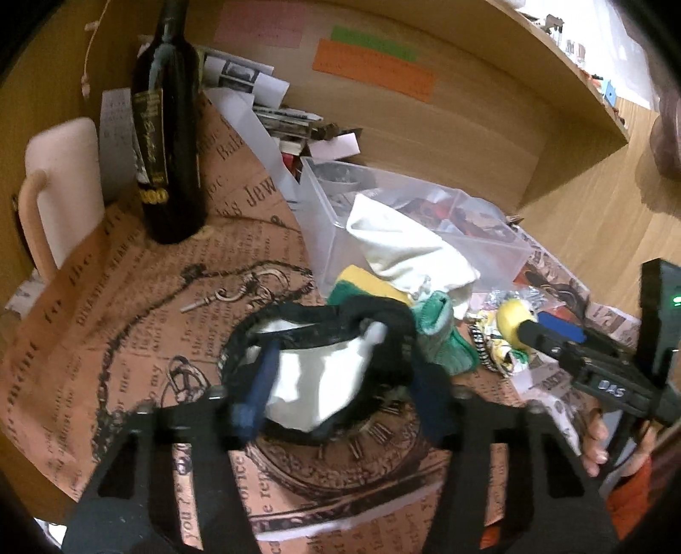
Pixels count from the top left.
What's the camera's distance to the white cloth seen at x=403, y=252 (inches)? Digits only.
6.6
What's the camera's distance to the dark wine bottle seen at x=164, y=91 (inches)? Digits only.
5.8
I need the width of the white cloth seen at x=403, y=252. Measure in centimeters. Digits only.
4.7
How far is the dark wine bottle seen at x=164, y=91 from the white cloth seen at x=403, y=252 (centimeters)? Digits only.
24.6
